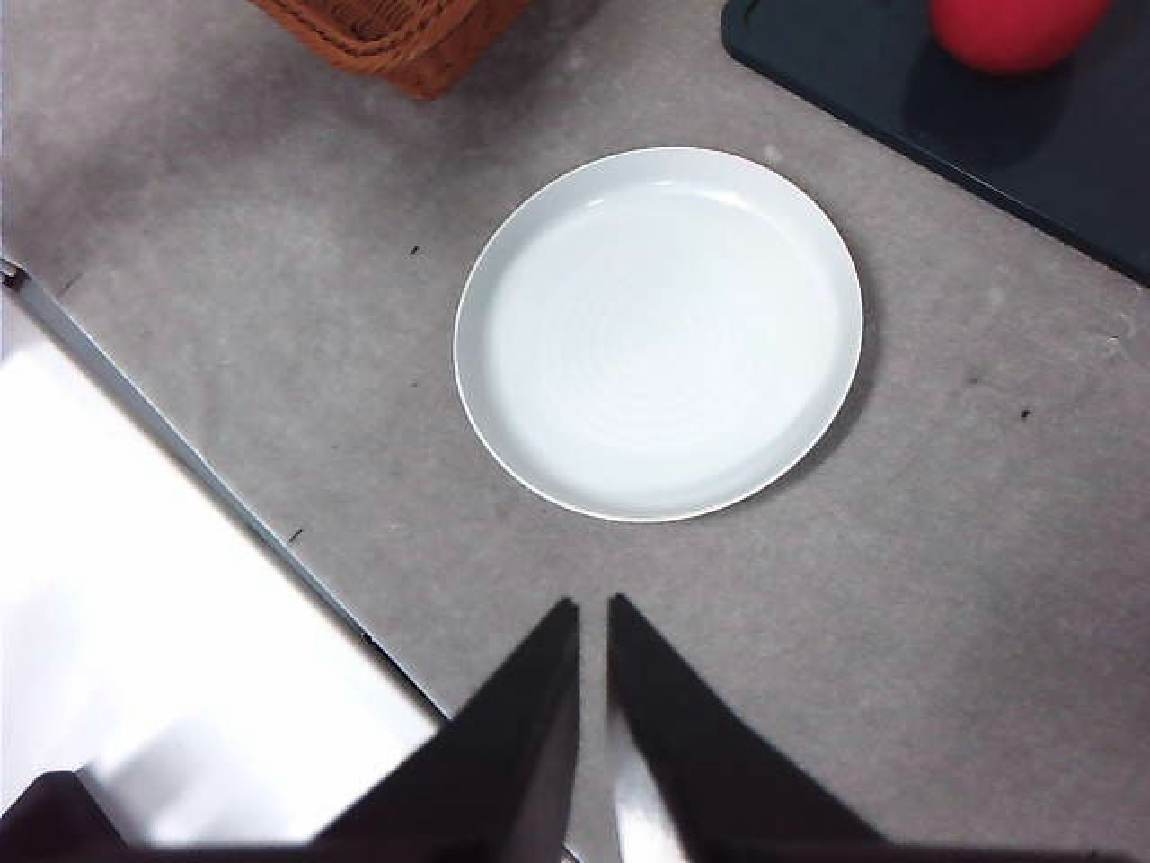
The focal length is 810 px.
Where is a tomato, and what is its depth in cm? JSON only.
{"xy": [1016, 31], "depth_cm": 34.2}
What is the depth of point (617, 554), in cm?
35.5
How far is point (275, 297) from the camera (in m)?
0.44
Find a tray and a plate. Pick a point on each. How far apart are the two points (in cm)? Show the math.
Tray: at (1043, 153), depth ≈ 36.7 cm
Plate: at (660, 335), depth ≈ 38.0 cm
Offset across the image ≈ 18.9 cm
Depth offset = 38.0 - 36.7 = 1.3 cm
Total distance = sqrt(offset across the image^2 + depth offset^2) = sqrt(18.9^2 + 1.3^2) = 18.9 cm
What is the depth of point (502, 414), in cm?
38.0
